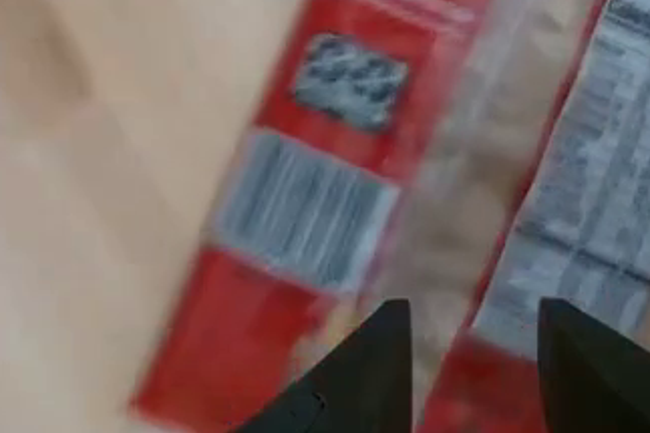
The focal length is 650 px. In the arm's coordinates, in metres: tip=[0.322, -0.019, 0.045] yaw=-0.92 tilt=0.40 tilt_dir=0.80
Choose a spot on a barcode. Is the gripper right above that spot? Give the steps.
Barcode: pixel (300, 220)
Where the gripper would land: (476, 300)
Offset right in the image: about -0.039 m
Offset up in the image: about 0.017 m
Image right, in the arm's axes = (cos(yaw), sin(yaw)) = (cos(-0.92), sin(-0.92)) = (0.606, -0.796)
Image up, in the arm's axes = (-sin(yaw), cos(yaw)) = (0.796, 0.606)
Move = offset right * image right + offset up * image up = -0.039 * (0.606, -0.796) + 0.017 * (0.796, 0.606) = (-0.010, 0.041) m
New position = tip + move = (0.322, -0.019) + (-0.010, 0.041) = (0.312, 0.022) m
Length of the move = sqrt((-0.010)^2 + 0.041^2) = 0.042 m
Lined up (within 0.02 m)? 0.042 >= 0.02, so no
